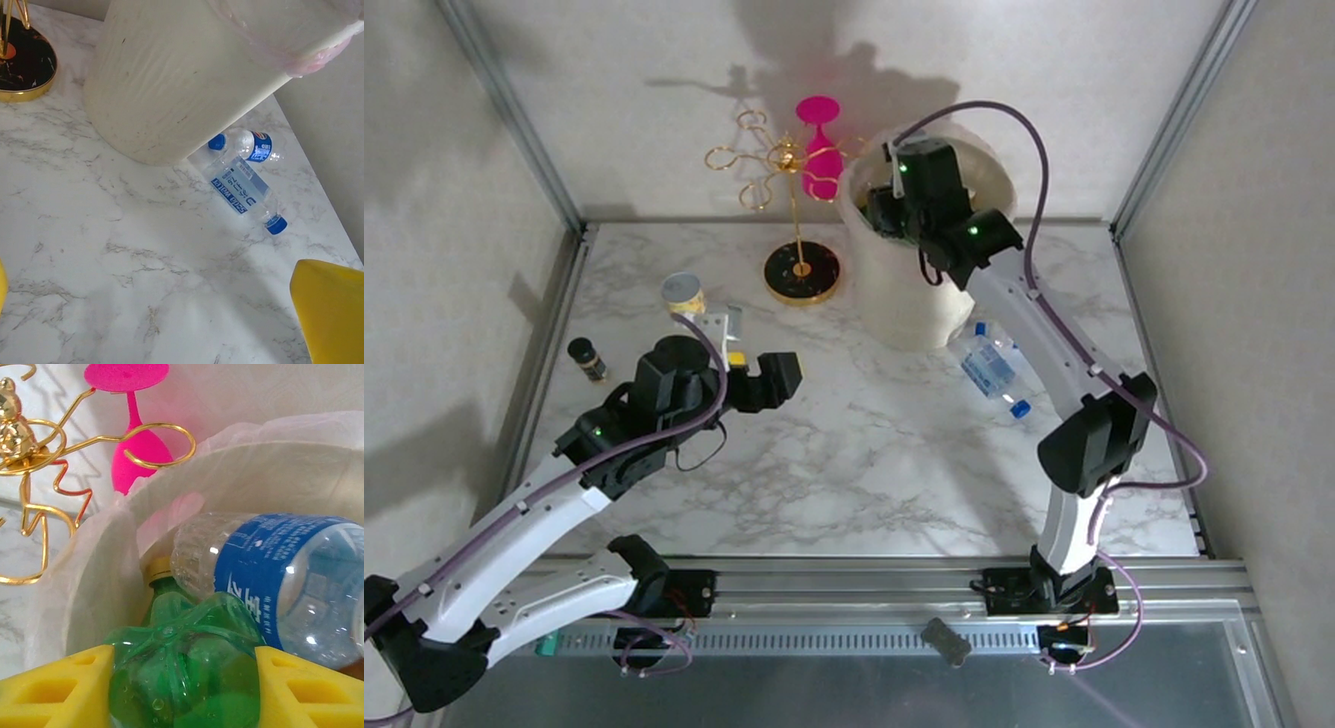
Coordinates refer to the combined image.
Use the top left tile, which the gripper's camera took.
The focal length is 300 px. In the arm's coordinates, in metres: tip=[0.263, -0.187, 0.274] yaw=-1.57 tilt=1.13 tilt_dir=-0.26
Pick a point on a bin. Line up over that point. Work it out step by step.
Bin: at (184, 83)
Spot straight below the gripper: (24, 329)
Error right in the picture ≈ 0.087 m
Error up in the picture ≈ 0.225 m
Picture right, in the arm's axes = (cos(yaw), sin(yaw)) = (cos(-1.57), sin(-1.57)) = (0.001, -1.000)
Picture up, in the arm's axes = (-sin(yaw), cos(yaw)) = (1.000, 0.001)
Move = error right · picture right + error up · picture up = 0.087 · (0.001, -1.000) + 0.225 · (1.000, 0.001) = (0.225, -0.087) m
Goal = tip + move = (0.263, -0.187) + (0.225, -0.087) = (0.488, -0.274) m
Distance to move = √(0.225² + (-0.087)²) = 0.241 m
Already lined up (within 0.02 m)? 0.241 ≥ 0.02, so no
